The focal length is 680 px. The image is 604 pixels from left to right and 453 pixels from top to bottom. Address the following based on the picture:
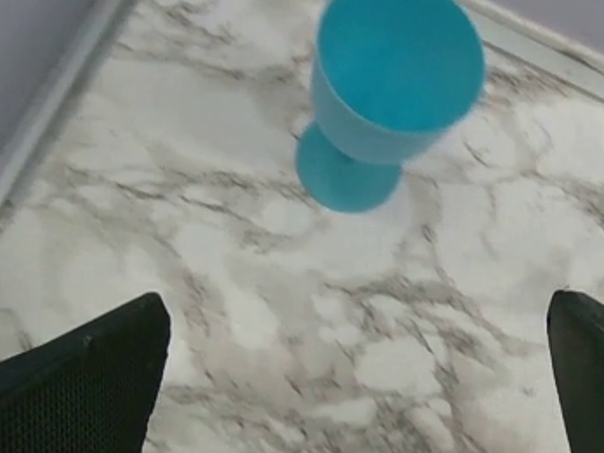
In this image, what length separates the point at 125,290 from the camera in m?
0.448

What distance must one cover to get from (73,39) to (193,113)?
0.347ft

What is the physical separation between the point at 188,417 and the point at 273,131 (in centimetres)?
19.6

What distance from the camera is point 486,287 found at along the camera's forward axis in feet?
1.528

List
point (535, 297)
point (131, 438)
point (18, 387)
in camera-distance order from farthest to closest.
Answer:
1. point (535, 297)
2. point (131, 438)
3. point (18, 387)

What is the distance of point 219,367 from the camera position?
0.441 meters

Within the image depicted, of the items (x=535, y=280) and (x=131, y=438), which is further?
(x=535, y=280)

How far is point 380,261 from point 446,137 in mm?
105

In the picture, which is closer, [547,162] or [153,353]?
[153,353]

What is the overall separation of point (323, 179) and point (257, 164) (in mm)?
46

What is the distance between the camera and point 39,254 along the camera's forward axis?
44.9 cm

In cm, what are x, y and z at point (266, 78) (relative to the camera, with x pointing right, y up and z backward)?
(-2.4, 10.4, -48.7)

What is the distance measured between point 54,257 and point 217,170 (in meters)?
0.115

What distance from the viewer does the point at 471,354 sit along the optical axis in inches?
17.89

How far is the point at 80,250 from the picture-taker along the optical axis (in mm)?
451

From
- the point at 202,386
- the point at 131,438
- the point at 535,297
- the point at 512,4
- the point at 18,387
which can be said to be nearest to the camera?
the point at 18,387

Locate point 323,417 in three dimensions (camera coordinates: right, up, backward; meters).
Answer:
(0.015, -0.122, -0.439)

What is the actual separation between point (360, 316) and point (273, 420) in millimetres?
86

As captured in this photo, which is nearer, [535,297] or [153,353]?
[153,353]

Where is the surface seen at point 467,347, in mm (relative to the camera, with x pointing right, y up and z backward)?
(113, -83, -455)

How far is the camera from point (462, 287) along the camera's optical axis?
0.464 m

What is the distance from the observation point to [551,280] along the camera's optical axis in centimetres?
47.0

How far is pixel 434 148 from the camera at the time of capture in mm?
486
